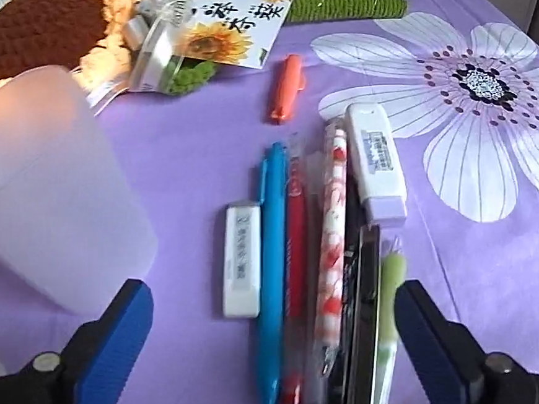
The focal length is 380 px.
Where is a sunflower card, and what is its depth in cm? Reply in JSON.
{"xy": [233, 26], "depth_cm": 26.9}
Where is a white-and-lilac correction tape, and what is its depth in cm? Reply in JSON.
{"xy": [376, 166], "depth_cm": 19.3}
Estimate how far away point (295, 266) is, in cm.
17.1
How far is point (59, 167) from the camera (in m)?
0.110
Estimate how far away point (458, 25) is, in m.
0.313
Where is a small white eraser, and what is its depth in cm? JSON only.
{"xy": [243, 262], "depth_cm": 17.2}
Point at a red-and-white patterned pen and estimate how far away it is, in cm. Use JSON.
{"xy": [333, 240], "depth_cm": 16.7}
